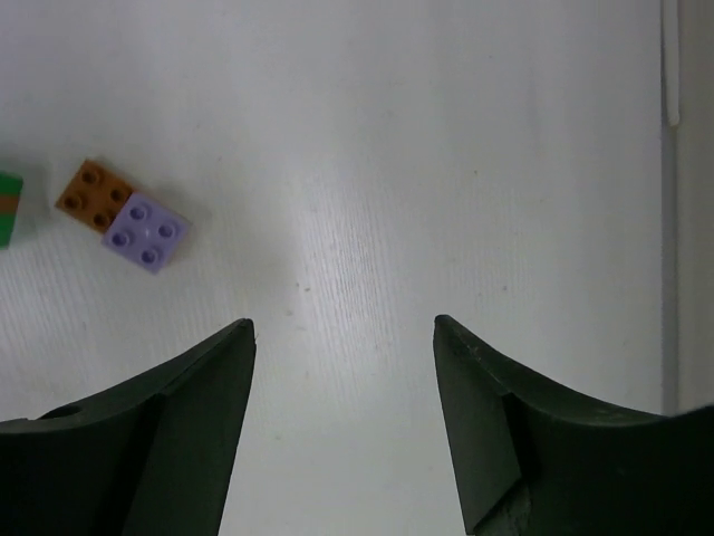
**Question:** To tow the green brick at pixel (11, 183) toward the nearer side edge of the picture, do you pull it right?
**Answer:** no

**Question:** Starting at the square lilac lego at pixel (145, 233) in the picture, which horizontal direction leads toward the green brick at pixel (11, 183), right or left?
**Answer:** left

**Question:** For the longest reach from an image edge to the orange lego at pixel (95, 195), should the arm enter from the left or right edge?
**Answer:** right

